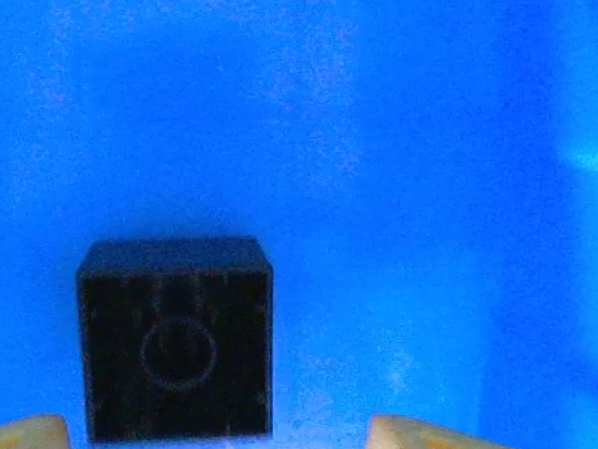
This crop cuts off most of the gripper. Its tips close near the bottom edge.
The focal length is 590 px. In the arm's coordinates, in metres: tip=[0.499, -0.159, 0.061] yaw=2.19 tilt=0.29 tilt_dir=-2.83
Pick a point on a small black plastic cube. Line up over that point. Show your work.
Small black plastic cube: pixel (172, 309)
Going straight down, the gripper lands at: (212, 419)
Error right in the image ~ -0.006 m
Error up in the image ~ 0.020 m
Image right, in the arm's axes = (cos(yaw), sin(yaw)) = (cos(2.19), sin(2.19)) = (-0.580, 0.814)
Image up, in the arm's axes = (-sin(yaw), cos(yaw)) = (-0.814, -0.580)
Move = error right * image right + error up * image up = -0.006 * (-0.580, 0.814) + 0.020 * (-0.814, -0.580) = (-0.013, -0.016) m
Target = tip + move = (0.499, -0.159) + (-0.013, -0.016) = (0.486, -0.175) m
Distance to move = sqrt((-0.013)**2 + (-0.016)**2) = 0.021 m
Lined up to begin with (within 0.02 m)? 0.021 >= 0.02, so no
